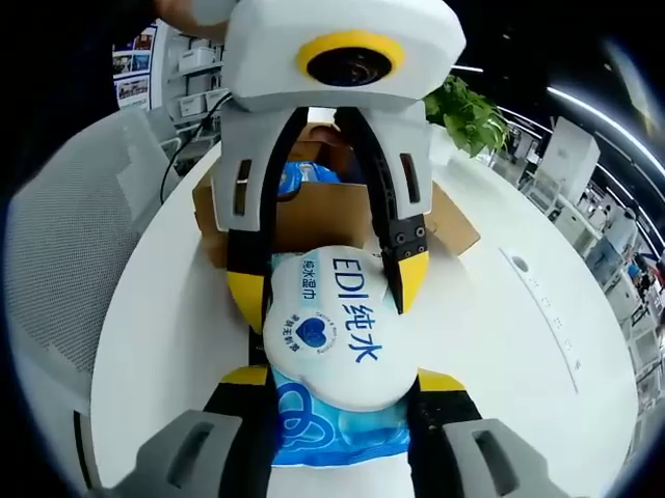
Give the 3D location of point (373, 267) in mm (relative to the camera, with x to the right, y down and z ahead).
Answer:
(19, 0, 139)

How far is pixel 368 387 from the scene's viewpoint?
8.0 centimetres

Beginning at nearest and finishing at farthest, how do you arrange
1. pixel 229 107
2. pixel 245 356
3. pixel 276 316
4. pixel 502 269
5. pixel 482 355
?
pixel 229 107
pixel 276 316
pixel 245 356
pixel 482 355
pixel 502 269

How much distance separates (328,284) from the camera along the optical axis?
0.12 meters

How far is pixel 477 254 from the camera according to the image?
0.932 ft

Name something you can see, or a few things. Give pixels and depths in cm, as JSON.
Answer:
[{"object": "open brown cardboard shoe box", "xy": [312, 218], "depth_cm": 17.8}]

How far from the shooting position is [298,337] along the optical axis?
0.307 feet

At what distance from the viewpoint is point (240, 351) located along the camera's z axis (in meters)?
0.15

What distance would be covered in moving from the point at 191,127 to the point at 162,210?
6.852 ft

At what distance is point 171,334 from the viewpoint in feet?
0.46

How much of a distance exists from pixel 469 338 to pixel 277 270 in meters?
0.19

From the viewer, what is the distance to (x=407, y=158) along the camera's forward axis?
0.311 feet

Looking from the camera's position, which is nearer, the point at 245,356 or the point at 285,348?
the point at 285,348

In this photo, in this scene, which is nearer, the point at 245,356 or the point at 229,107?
the point at 229,107

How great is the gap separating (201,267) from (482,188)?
71.2cm

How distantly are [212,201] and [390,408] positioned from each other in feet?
0.59

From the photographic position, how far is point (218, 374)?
0.427 feet

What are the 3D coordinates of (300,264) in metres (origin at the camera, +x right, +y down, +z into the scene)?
(-0.025, -0.002, 0.130)
